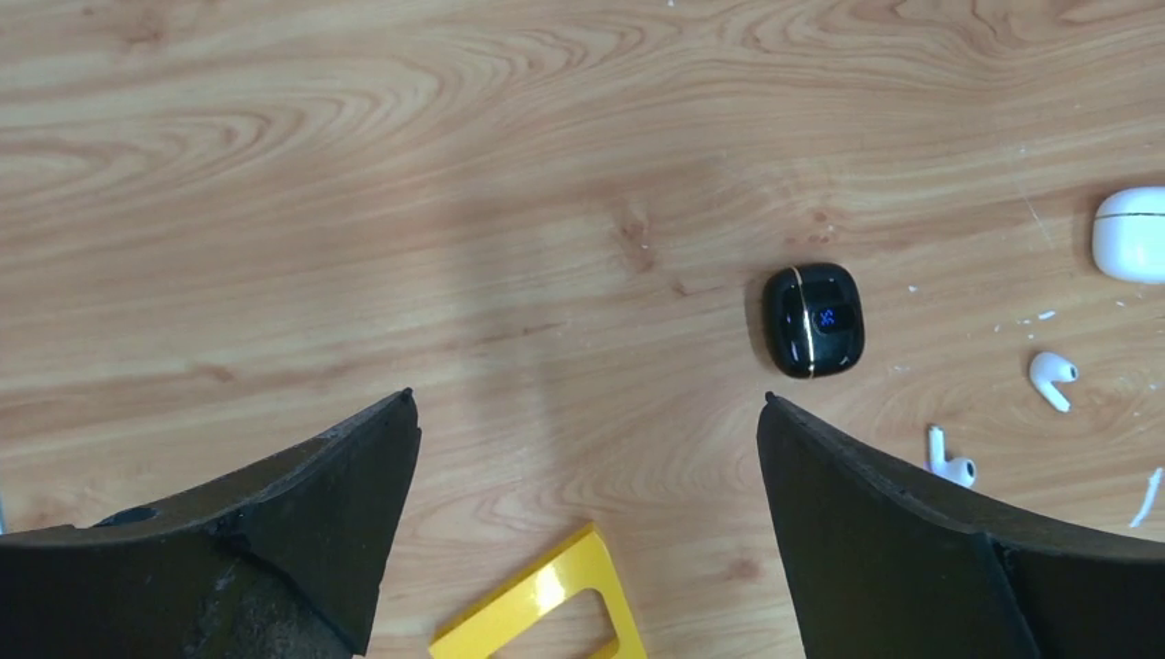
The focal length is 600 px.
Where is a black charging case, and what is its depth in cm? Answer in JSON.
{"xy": [815, 330], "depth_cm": 26.9}
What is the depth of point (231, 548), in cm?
7.1
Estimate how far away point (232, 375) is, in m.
0.285
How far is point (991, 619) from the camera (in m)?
0.063
